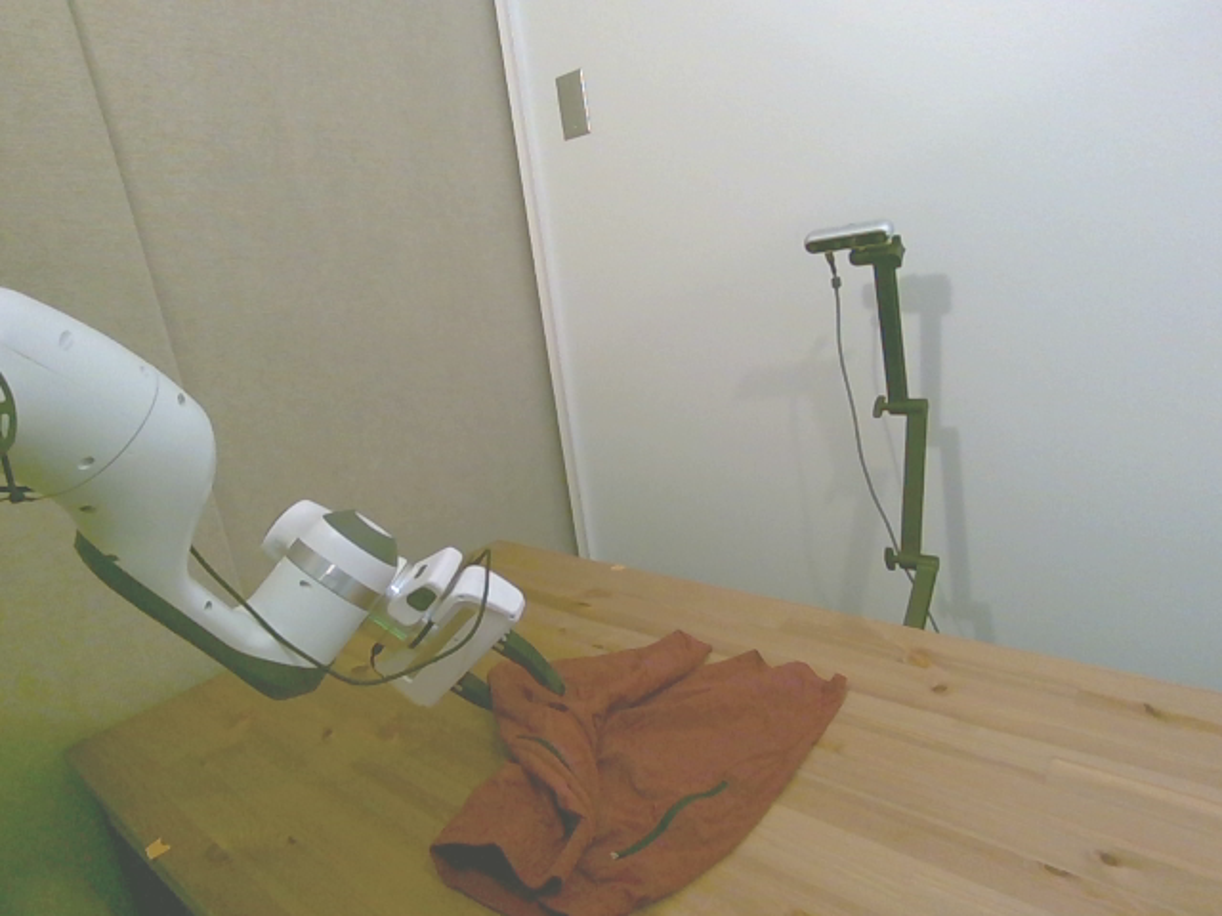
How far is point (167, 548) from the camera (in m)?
0.547
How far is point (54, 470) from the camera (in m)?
0.470
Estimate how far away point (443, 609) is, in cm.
77.8
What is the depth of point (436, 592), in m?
0.760
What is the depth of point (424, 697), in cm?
85.5
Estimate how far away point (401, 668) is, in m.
0.844
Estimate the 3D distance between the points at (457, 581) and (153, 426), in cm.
34.4
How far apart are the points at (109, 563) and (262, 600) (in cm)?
15.4
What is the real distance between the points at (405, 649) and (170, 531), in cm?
33.7
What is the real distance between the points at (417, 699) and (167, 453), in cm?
45.4
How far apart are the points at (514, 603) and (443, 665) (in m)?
0.121
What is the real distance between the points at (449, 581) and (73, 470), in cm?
36.3
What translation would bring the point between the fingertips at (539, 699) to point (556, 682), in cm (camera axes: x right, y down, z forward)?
2.1, -2.7, -2.5
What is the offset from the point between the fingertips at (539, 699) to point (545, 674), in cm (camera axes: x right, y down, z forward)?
0.9, -3.8, -3.3
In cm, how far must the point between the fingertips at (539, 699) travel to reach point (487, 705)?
6.0
